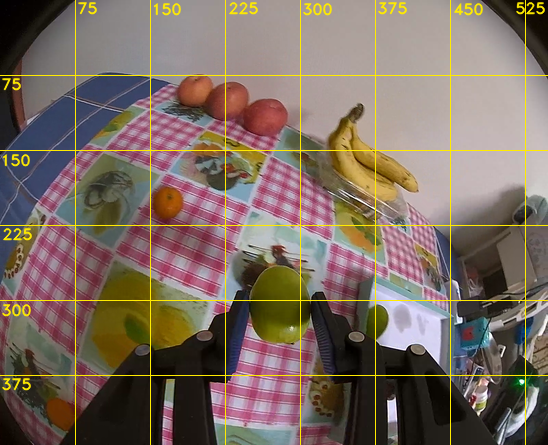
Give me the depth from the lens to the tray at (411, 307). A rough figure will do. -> 31 cm
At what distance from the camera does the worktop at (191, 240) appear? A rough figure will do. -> 22 cm
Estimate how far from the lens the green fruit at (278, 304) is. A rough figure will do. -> 11 cm
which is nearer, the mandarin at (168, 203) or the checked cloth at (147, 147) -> the mandarin
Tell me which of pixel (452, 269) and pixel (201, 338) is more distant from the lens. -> pixel (452, 269)
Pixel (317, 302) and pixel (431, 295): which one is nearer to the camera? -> pixel (317, 302)
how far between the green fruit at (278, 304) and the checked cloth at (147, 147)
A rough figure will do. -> 28 cm
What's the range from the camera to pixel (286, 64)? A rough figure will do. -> 30 cm
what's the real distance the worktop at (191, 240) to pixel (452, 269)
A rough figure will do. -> 69 cm
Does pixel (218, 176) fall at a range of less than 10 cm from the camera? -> no
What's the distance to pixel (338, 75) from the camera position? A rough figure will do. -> 30 cm
